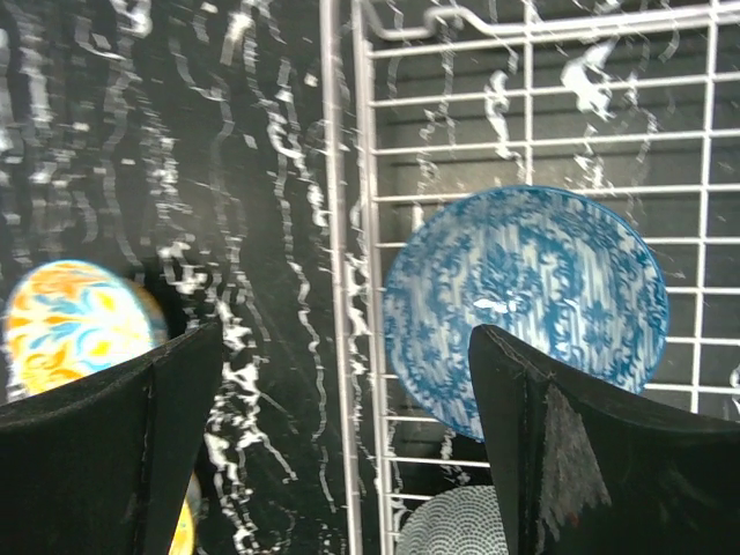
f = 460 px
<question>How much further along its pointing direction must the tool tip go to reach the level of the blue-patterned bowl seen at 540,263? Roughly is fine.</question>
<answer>7 cm</answer>
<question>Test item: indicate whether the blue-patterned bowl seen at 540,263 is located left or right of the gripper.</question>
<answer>right</answer>
